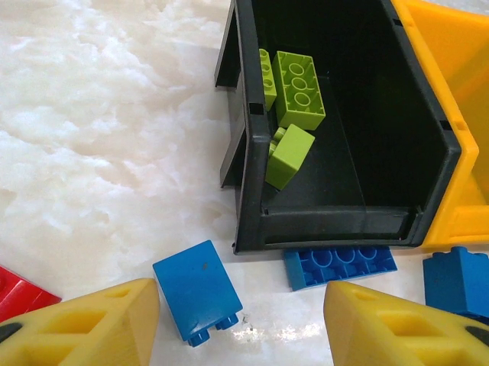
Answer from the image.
In a copy of this image mirrored top-to-bottom, is the lime green brick at (x=299, y=106) to the right or left of the blue lego at (x=201, y=296)? -> Right.
If the robot grabbed the lime green brick at (x=299, y=106) when it meant to grab the blue lego at (x=201, y=296), did it err to the right or left? -> Right.
To move the black container at (x=369, y=184) away from the middle of the image, do I slide it left or right? -> Right.
Is the sign of range_to(the blue lego at (x=201, y=296)) minus range_to(the lime green brick at (x=299, y=106)) negative or positive? -> Negative.
